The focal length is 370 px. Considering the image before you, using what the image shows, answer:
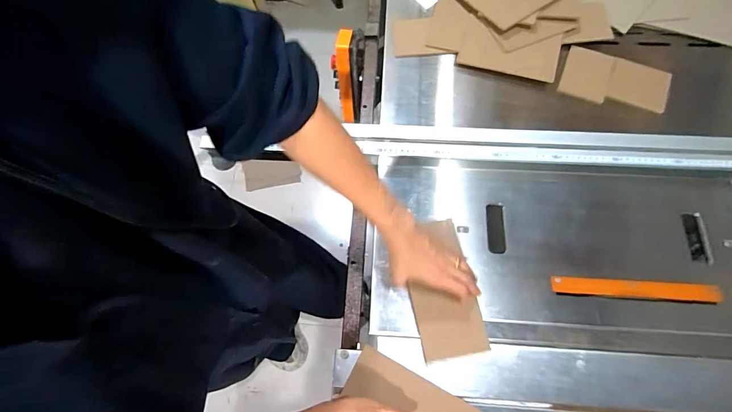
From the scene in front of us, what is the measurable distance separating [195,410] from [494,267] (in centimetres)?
46.3

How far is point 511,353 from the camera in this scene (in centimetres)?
56.7

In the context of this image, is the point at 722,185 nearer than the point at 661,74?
Yes

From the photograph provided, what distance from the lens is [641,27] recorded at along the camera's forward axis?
778 millimetres

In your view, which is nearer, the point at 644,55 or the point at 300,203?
the point at 644,55

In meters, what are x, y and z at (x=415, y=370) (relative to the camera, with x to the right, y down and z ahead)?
(0.075, 0.248, 0.562)

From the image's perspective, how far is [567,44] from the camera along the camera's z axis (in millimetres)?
759

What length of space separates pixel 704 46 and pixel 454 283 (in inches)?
30.00

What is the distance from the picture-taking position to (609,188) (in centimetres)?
65.6

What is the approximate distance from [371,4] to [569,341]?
0.826m

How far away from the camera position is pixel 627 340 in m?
0.566

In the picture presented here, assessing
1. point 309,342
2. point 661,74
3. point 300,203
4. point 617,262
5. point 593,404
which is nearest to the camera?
point 593,404

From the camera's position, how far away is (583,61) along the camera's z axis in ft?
2.452

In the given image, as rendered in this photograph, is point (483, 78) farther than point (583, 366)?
Yes

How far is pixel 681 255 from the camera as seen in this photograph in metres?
0.609

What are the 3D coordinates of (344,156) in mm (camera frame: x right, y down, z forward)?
(-24, -54, 408)

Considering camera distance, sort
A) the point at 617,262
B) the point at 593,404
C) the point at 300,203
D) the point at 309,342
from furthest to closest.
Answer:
the point at 300,203
the point at 309,342
the point at 617,262
the point at 593,404

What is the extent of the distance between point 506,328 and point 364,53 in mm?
671

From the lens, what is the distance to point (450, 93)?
2.412ft

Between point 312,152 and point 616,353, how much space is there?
54.0 centimetres

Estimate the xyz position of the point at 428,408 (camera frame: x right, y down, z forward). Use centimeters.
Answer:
(9.1, 29.2, 53.8)

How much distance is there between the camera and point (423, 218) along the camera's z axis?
2.120ft

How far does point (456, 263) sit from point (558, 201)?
25.0 cm
